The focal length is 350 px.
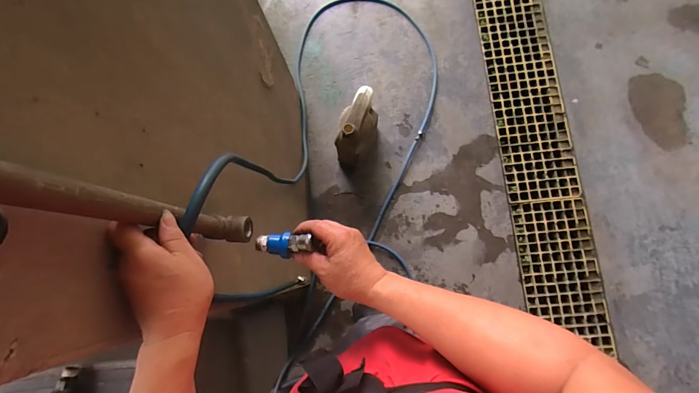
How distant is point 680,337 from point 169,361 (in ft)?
5.605

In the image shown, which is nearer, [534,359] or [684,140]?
[534,359]

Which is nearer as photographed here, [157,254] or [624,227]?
[157,254]

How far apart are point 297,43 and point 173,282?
4.823 feet

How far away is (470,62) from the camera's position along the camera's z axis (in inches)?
58.15

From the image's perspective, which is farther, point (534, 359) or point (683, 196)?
point (683, 196)

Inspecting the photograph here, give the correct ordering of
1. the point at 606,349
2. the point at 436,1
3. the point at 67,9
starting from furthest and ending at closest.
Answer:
the point at 436,1
the point at 606,349
the point at 67,9

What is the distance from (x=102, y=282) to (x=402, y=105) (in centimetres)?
132.0

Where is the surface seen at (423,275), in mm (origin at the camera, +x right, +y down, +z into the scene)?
(282, 298, 1341)

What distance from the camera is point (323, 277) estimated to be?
1.431 ft

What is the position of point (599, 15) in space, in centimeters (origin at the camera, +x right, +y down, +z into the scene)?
(102.4, -74.0, 145.0)

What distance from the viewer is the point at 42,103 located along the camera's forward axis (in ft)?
0.897

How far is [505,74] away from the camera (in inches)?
57.26

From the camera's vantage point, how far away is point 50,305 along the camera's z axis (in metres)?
0.262

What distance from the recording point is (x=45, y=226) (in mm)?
265

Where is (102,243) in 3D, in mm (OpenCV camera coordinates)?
(-220, 42, 315)

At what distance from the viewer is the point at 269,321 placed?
126.8cm

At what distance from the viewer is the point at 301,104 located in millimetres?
1484

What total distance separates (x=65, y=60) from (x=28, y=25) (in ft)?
0.116

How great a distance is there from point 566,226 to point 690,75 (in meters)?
0.750

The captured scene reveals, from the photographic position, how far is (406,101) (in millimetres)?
1473

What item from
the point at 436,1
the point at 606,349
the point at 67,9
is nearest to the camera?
the point at 67,9

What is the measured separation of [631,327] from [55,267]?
1662 millimetres
